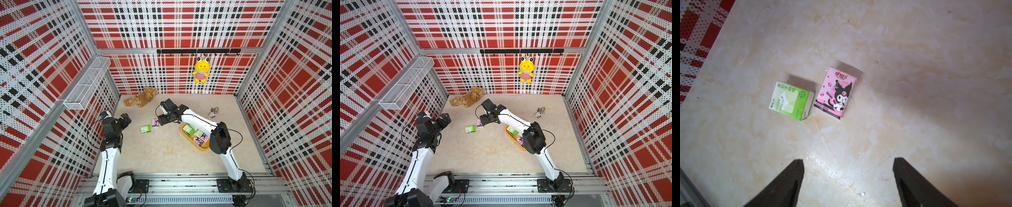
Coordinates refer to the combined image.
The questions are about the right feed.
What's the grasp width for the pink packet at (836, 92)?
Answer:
5.2 cm
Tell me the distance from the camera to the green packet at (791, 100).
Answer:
21.3 cm
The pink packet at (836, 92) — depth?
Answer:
19.6 cm
